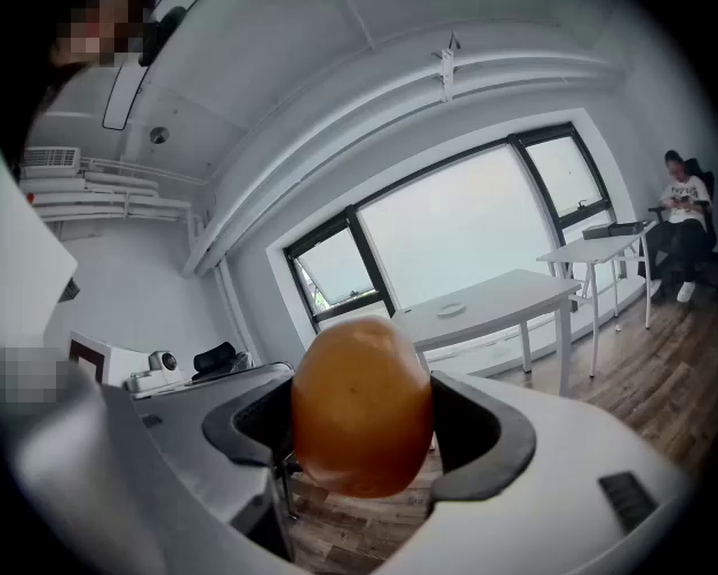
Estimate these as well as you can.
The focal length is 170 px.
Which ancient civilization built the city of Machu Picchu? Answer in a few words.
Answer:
The Inca civilization
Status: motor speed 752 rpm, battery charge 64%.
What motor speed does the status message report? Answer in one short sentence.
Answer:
The reported motor speed is 752 rpm.
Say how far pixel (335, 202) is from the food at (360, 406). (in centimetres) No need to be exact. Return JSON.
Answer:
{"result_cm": 140}
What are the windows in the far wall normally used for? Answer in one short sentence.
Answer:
They let in daylight and fresh air.
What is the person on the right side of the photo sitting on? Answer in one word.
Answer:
Chair
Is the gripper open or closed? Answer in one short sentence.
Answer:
The gripper is closed around a rounded orange-brown object.
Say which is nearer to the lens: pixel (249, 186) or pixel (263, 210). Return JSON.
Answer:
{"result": "pixel (249, 186)"}
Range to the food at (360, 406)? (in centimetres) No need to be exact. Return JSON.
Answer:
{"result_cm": 7}
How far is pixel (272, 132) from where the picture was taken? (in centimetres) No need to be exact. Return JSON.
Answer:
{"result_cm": 88}
